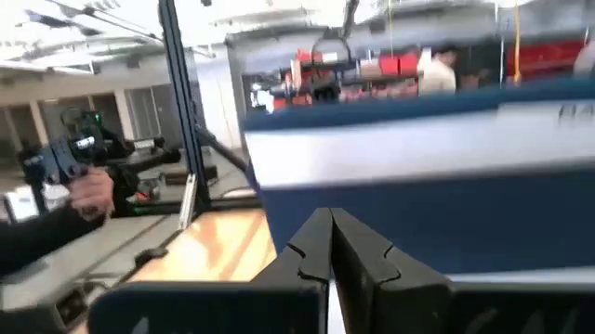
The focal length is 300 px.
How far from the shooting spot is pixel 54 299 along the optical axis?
0.388 m

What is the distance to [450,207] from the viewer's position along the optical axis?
0.503ft

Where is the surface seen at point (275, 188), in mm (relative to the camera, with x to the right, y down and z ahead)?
(-12, 11, 162)

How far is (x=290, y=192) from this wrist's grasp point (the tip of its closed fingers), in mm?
54

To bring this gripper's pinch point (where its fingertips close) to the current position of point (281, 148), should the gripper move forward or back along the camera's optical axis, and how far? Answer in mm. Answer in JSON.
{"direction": "forward", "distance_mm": 45}

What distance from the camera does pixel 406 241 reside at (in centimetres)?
16.2

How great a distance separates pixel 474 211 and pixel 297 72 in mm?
2812

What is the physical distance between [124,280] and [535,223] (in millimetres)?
586

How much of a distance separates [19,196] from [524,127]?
361.4 centimetres

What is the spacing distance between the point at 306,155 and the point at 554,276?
5.85 inches

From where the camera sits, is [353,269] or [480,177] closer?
[353,269]

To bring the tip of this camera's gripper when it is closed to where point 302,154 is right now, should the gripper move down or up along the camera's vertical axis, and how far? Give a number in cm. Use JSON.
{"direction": "up", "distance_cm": 2.6}

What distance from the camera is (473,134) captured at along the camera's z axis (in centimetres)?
14.1

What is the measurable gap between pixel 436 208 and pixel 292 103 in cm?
252.7

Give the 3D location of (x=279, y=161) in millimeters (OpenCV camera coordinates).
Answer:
(-10, -3, 157)

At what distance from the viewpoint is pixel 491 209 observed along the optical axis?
0.152 metres

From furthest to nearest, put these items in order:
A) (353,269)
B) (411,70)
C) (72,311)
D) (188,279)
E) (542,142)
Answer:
(411,70) > (188,279) > (72,311) > (542,142) > (353,269)

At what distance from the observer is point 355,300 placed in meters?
0.073

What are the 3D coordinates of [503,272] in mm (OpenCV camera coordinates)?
(112, 57, 163)

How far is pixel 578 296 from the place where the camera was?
0.113ft

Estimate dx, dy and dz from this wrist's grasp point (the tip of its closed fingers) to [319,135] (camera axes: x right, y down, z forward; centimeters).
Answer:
(0.0, -3.5, 4.0)

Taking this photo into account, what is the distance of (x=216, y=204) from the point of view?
2.743 ft

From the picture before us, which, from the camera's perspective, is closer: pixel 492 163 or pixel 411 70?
pixel 492 163

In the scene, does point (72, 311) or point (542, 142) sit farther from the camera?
point (72, 311)

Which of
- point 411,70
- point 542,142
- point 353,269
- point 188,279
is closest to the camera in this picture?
point 353,269

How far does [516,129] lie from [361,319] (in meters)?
0.123

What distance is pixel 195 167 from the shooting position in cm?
78.9
